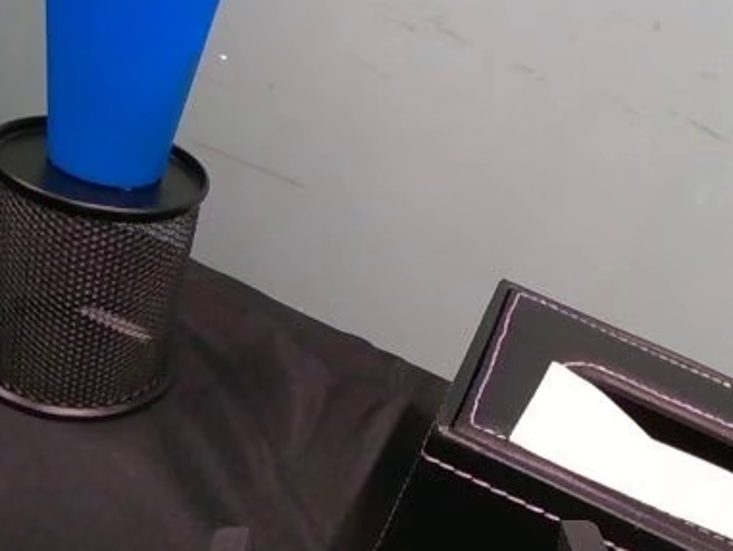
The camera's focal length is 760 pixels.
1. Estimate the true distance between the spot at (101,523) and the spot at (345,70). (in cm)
50.5
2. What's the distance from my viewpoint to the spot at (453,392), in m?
0.242
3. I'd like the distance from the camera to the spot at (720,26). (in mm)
590
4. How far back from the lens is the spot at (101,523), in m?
0.265
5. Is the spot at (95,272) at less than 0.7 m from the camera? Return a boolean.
true
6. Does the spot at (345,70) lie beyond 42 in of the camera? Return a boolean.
false
